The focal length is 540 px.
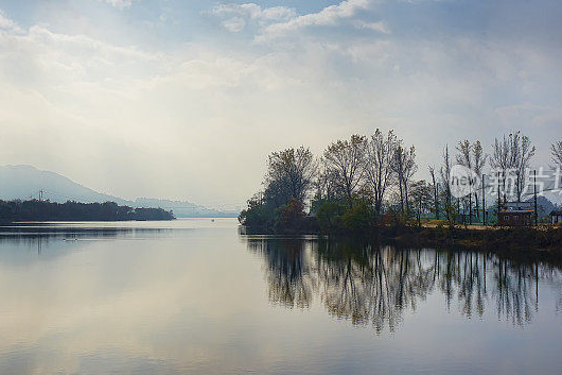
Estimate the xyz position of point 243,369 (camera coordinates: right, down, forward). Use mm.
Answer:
(-942, 4504, 13345)

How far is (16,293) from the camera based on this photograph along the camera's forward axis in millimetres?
24429

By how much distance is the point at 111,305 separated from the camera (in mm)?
22043

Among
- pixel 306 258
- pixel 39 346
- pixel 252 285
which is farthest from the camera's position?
pixel 306 258

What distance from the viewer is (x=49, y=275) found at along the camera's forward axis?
31271 mm

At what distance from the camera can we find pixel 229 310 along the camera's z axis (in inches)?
842

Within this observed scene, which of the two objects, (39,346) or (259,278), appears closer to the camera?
(39,346)

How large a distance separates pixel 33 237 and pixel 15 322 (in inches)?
2364

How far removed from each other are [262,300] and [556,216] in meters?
61.9

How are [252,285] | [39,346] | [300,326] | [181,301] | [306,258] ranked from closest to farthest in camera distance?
[39,346]
[300,326]
[181,301]
[252,285]
[306,258]

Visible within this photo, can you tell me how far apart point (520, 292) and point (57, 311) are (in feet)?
71.0

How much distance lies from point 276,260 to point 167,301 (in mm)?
20626

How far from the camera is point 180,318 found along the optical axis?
64.8ft

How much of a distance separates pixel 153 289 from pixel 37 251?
2796 centimetres

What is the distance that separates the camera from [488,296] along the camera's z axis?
26261mm

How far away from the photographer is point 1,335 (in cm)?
1660

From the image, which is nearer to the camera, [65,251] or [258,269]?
[258,269]

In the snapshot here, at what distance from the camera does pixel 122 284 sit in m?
28.4

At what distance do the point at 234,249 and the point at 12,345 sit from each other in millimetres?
43022

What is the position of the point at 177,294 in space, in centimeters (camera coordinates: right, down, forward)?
(-489, 507, 2523)

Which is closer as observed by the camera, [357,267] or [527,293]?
[527,293]

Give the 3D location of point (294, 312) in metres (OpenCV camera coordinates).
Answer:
(0.50, 4.92, 21.16)

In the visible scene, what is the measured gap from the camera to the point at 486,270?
37089 millimetres
